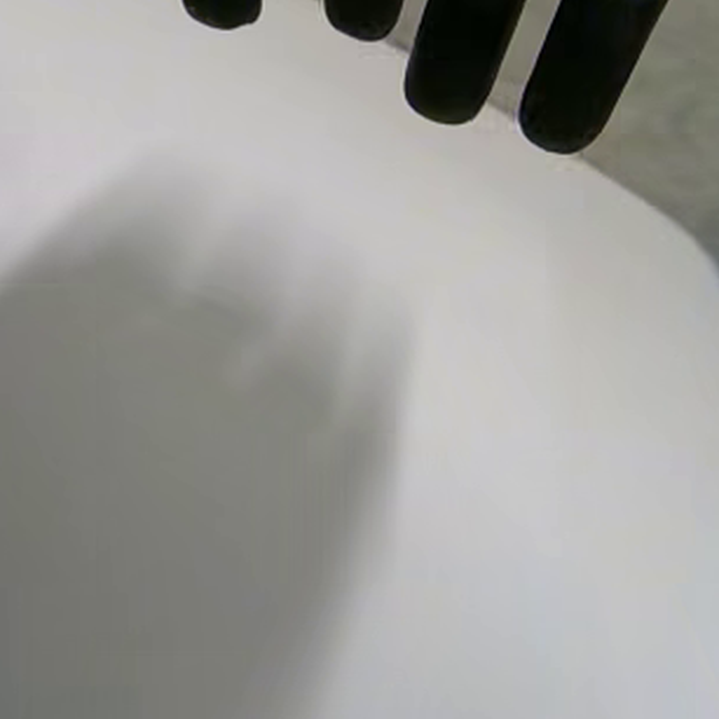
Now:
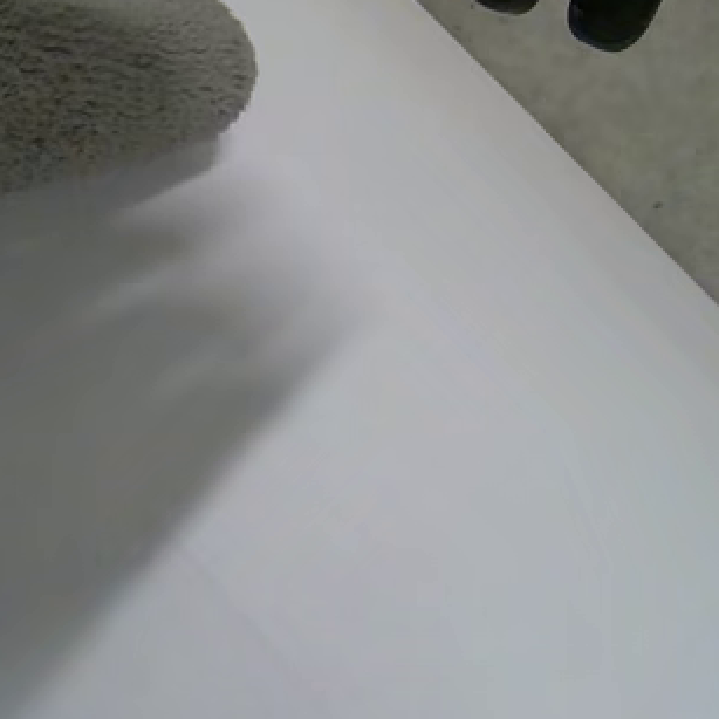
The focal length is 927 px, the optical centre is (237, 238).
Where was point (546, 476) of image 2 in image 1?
[41, 277]
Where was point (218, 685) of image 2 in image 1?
out of view
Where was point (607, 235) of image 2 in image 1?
[291, 29]
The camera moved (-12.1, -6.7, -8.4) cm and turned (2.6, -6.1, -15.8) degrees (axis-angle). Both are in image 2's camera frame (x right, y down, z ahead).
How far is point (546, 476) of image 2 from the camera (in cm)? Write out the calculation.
Match in image 1: (41, 277)
Lens distortion: small
With the camera's turn undone = (41, 277) rotated by (-2.6, 6.1, 15.8) degrees = (132, 277)
Disparity in x = 132 − 546 = -414 px
Pixels from centre = 132 − 237 = -105 px
Depth = (focal length × move right − pixels from centre × move ahead) ÷ disparity = (927 × (-12.1) − (-105) × (-8.4)) ÷ (-414) = (-11216.7 − 882) ÷ (-414) = -12098.7 ÷ (-414) = 29.2 cm
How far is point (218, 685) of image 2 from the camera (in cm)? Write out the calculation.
Match in image 1: out of view, so can't triangulate
Estimated depth ≈ 16.3 cm
